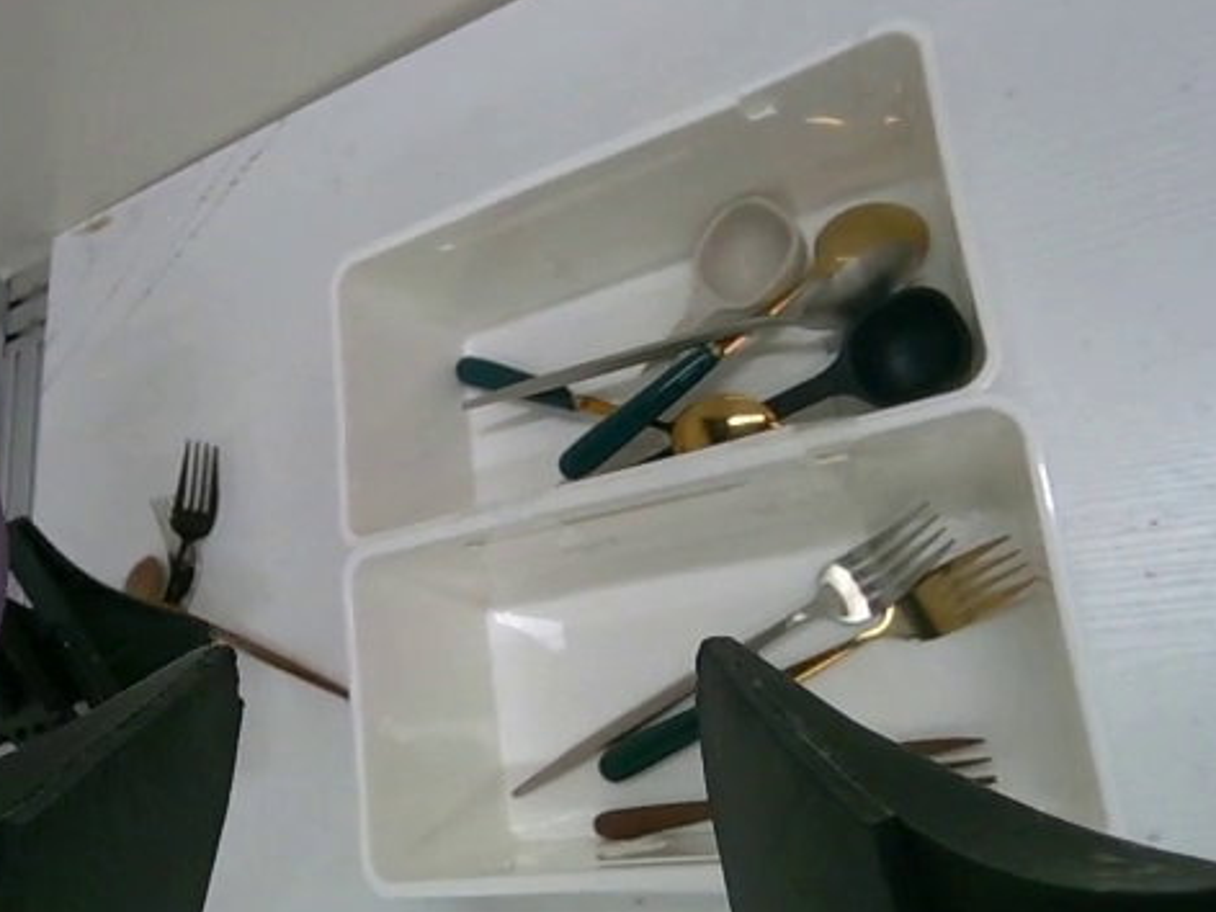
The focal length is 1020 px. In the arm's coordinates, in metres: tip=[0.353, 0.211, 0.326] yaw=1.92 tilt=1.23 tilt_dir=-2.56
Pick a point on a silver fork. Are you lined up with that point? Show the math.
Silver fork: pixel (861, 583)
Where the gripper would land if lowered straight down: (914, 764)
Offset right in the image ≈ -0.009 m
Offset up in the image ≈ 0.069 m
Image right, in the arm's axes = (cos(yaw), sin(yaw)) = (cos(1.92), sin(1.92)) = (-0.342, 0.940)
Image up, in the arm's axes = (-sin(yaw), cos(yaw)) = (-0.940, -0.342)
Move = offset right * image right + offset up * image up = -0.009 * (-0.342, 0.940) + 0.069 * (-0.940, -0.342) = (-0.062, -0.032) m
Goal = tip + move = (0.353, 0.211) + (-0.062, -0.032) = (0.291, 0.179) m
Distance to move = sqrt((-0.062)^2 + (-0.032)^2) = 0.070 m
Lined up (within 0.02 m)? 0.070 >= 0.02, so no
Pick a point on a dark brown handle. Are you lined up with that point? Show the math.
Dark brown handle: pixel (642, 820)
Where the gripper would land if lowered straight down: (914, 764)
Offset right in the image ≈ -0.110 m
Offset up in the image ≈ -0.018 m
Image right, in the arm's axes = (cos(yaw), sin(yaw)) = (cos(1.92), sin(1.92)) = (-0.342, 0.940)
Image up, in the arm's axes = (-sin(yaw), cos(yaw)) = (-0.940, -0.342)
Move = offset right * image right + offset up * image up = -0.110 * (-0.342, 0.940) + (-0.018) * (-0.940, -0.342) = (0.055, -0.097) m
Goal = tip + move = (0.353, 0.211) + (0.055, -0.097) = (0.408, 0.114) m
Distance to move = sqrt(0.055^2 + (-0.097)^2) = 0.112 m
Lined up (within 0.02 m)? 0.112 >= 0.02, so no
